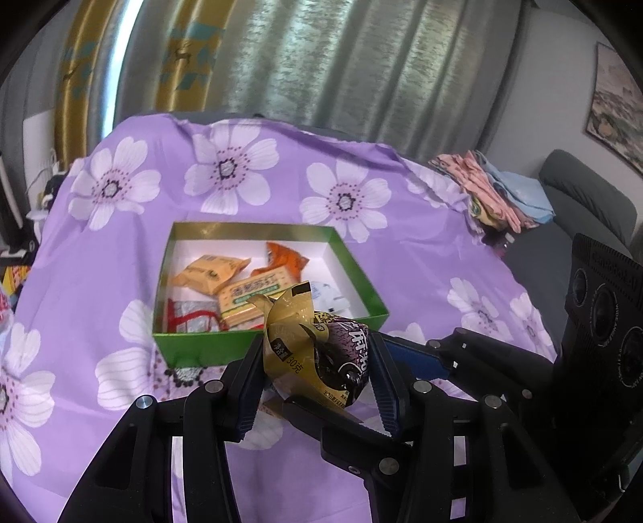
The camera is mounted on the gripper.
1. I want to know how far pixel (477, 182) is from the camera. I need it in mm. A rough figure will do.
657 millimetres
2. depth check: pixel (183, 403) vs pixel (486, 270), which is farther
pixel (486, 270)
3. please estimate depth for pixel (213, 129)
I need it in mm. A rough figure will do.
434 millimetres
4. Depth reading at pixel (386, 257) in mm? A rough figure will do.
528 millimetres
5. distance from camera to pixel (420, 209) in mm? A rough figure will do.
621 millimetres
